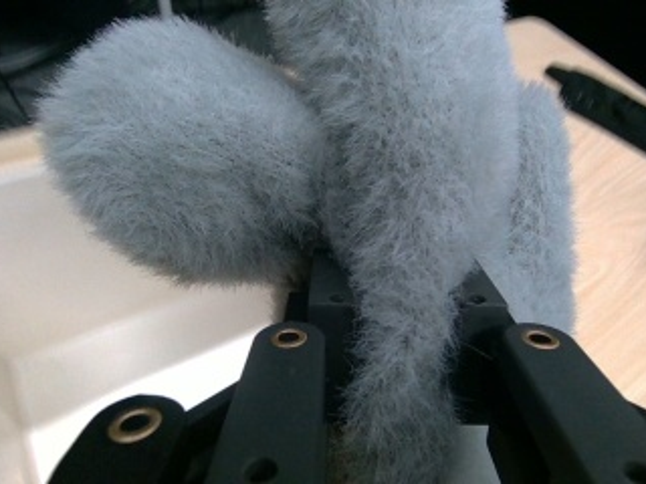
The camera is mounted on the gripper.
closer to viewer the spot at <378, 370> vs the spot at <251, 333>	spot at <378, 370>
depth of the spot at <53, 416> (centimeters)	27.6
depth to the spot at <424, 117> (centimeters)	8.3
